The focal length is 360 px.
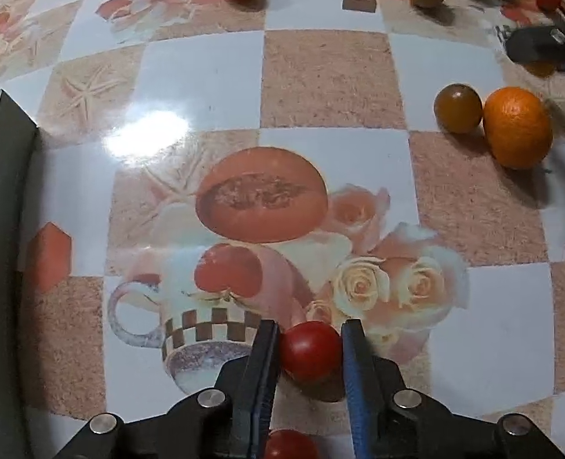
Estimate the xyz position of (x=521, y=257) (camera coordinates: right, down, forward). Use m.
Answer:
(0.106, 0.012, 0.133)

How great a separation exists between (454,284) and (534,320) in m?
0.045

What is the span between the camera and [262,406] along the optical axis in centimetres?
7.6

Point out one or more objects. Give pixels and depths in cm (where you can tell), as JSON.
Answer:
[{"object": "dark tomato", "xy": [458, 107], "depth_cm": 13.6}, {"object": "red cherry tomato", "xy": [310, 351], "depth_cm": 11.0}, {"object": "dark-rimmed white tray", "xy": [0, 202]}]

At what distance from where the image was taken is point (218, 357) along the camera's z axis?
0.422ft

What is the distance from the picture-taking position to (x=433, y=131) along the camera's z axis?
0.495ft

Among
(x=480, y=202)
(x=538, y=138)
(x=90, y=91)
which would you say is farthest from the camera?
(x=90, y=91)

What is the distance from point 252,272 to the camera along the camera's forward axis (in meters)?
0.137

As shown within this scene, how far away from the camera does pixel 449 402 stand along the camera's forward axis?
12.0cm

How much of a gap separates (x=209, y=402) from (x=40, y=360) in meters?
0.112

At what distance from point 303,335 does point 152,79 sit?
14.2 centimetres

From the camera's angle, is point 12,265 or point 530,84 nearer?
point 12,265

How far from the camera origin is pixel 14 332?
0.130 metres

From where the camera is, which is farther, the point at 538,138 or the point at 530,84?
the point at 530,84

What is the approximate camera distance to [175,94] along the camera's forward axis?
0.160 metres

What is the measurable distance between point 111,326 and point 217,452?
0.090 meters

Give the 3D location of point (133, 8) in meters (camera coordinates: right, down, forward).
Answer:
(-0.096, -0.138, 0.180)

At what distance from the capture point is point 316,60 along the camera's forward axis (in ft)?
0.534
